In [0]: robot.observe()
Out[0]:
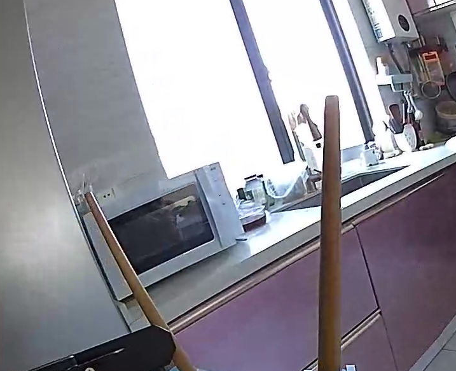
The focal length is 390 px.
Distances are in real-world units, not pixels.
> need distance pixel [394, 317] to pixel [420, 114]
roughly 1.63 m
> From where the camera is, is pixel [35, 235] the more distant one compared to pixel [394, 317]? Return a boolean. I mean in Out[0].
false
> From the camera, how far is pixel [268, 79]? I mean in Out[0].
roughly 2.05 m
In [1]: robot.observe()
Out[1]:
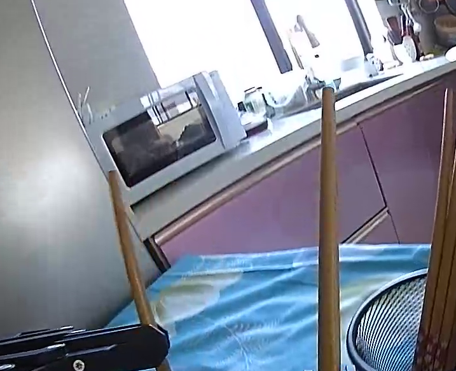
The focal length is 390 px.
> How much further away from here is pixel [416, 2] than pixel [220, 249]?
roughly 1.35 m
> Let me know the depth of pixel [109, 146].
roughly 1.02 m
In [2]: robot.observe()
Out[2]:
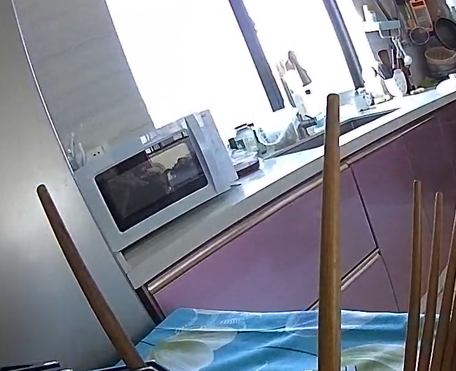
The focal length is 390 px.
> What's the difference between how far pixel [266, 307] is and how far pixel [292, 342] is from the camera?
roughly 0.54 m
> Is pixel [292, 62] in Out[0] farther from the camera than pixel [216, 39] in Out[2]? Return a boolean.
true
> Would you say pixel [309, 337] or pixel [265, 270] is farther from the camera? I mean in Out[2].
pixel [265, 270]
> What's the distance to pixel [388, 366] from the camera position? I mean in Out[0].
roughly 1.21 m
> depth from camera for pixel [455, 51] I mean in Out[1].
roughly 1.88 m
